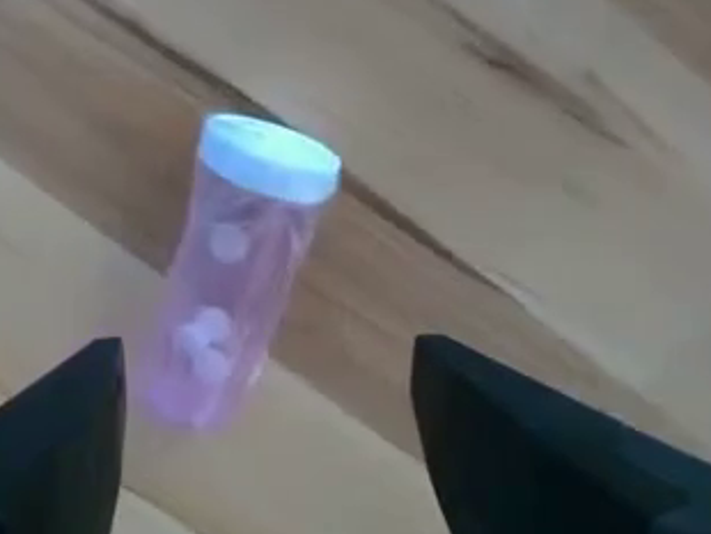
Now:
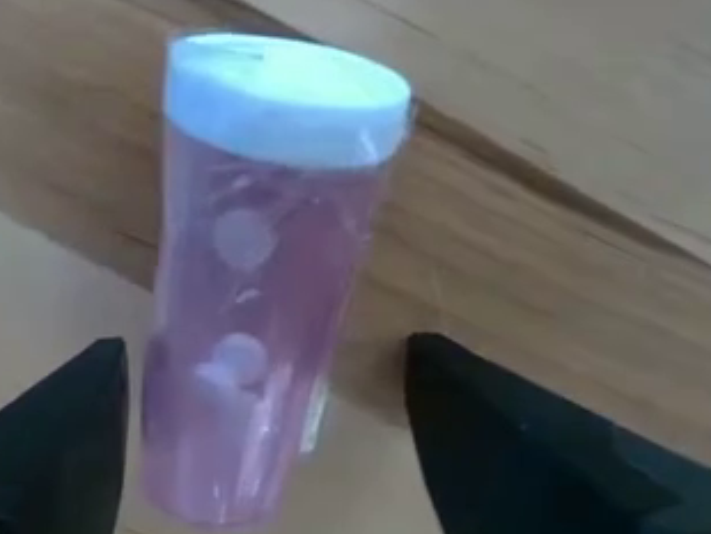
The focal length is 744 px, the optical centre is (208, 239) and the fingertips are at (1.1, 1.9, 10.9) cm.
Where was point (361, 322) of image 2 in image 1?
[294, 308]
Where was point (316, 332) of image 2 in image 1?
[265, 313]
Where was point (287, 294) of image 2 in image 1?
[251, 285]
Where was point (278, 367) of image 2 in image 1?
[239, 334]
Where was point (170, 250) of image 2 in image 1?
[178, 243]
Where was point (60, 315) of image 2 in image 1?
[91, 283]
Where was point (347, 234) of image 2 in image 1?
[293, 249]
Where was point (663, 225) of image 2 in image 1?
[485, 268]
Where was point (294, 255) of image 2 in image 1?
[259, 259]
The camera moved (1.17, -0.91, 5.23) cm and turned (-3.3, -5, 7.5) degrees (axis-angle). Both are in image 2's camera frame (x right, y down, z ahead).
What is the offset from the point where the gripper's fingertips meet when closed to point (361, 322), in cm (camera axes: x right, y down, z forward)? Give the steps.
Match in image 1: (294, 308)
Lens distortion: small
Without the rotation = (294, 308) rotated by (3.3, 5, -7.5) degrees = (366, 250)
Disparity in y = 250 − 322 = -72 px
Pixels from centre = 250 − 239 = 11 px
Depth = (focal length × move down − pixels from centre × move ahead) ÷ disparity = (744 × (-0.91) − 11 × 5.23) ÷ (-72) = (-677.04 − 57.53) ÷ (-72) = -734.57 ÷ (-72) = 10.2 cm
Right of the camera = (x − centre x) × depth ÷ focal length = (361 − 208) × 10.2 ÷ 744 = 2.1 cm
Down from the camera = (y − centre y) × depth ÷ focal length = (322 − 239) × 10.2 ÷ 744 = 1.1 cm
From the fingertips = (right, down, depth) − fingertips = (2.1, 1.1, 10.2) − (1.1, 1.9, 10.9) = (1.0, -0.8, -0.7) cm
Between the fingers? yes
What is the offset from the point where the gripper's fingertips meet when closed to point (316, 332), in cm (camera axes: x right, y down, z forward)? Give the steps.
Match in image 1: (265, 313)
Lens distortion: small
Without the rotation = (265, 313) rotated by (3.3, 5, -7.5) degrees = (337, 258)
Disparity in y = 258 − 332 = -74 px
Pixels from centre = 258 − 239 = 19 px
Depth = (focal length × move down − pixels from centre × move ahead) ÷ disparity = (744 × (-0.91) − 19 × 5.23) ÷ (-74) = (-677.04 − 99.37) ÷ (-74) = -776.41 ÷ (-74) = 10.5 cm
Right of the camera = (x − centre x) × depth ÷ focal length = (316 − 208) × 10.5 ÷ 744 = 1.5 cm
Down from the camera = (y − centre y) × depth ÷ focal length = (332 − 239) × 10.5 ÷ 744 = 1.3 cm
From the fingertips = (right, down, depth) − fingertips = (1.5, 1.3, 10.5) − (1.1, 1.9, 10.9) = (0.4, -0.6, -0.4) cm
Between the fingers? yes
